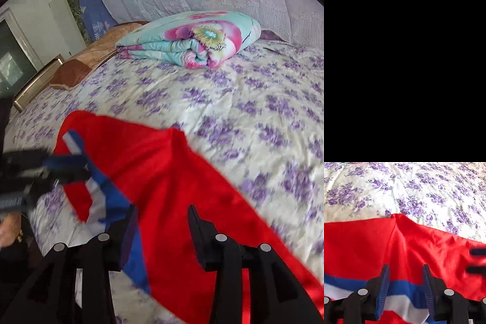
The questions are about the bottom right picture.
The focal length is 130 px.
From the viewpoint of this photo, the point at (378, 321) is 13.4 cm away.
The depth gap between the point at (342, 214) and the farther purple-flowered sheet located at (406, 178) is 13.7 cm.
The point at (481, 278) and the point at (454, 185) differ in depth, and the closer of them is the point at (481, 278).
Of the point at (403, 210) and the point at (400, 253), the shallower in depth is the point at (400, 253).
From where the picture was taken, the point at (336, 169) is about 26.2 cm away.
